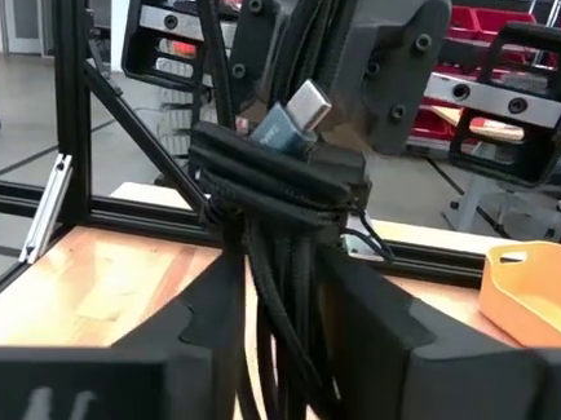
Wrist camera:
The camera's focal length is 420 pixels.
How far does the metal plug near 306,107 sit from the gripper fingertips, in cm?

4.0

